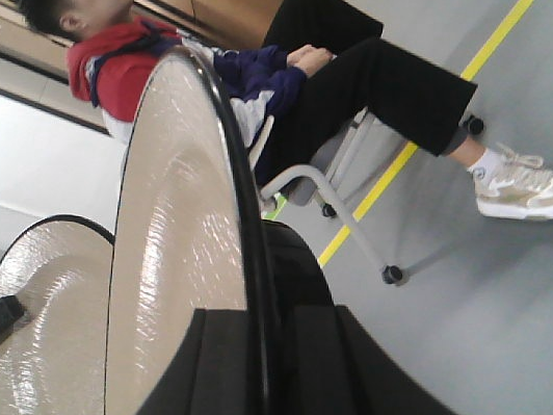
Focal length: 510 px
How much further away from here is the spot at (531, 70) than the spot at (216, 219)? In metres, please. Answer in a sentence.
Taking the spot at (216, 219) as the reference, the spot at (531, 70) is farther away by 1.257 meters.

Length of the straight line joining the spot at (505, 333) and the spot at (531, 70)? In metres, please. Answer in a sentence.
Between the spot at (505, 333) and the spot at (531, 70), the distance is 0.741 meters.

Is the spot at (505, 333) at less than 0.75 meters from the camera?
No

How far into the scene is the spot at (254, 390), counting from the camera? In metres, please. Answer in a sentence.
The depth at the spot at (254, 390) is 0.088 meters.

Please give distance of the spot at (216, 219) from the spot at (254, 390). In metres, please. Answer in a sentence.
A straight line from the spot at (216, 219) to the spot at (254, 390) would be 0.108 meters long.

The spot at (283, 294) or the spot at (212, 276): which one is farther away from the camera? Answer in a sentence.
Ranking the spot at (283, 294) and the spot at (212, 276) by depth, the farther comes out as the spot at (212, 276).

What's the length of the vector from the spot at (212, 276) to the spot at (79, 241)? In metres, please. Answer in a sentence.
The distance separating the spot at (212, 276) and the spot at (79, 241) is roughly 0.203 meters.

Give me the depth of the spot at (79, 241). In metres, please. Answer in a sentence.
The distance between the lens and the spot at (79, 241) is 0.363 meters.

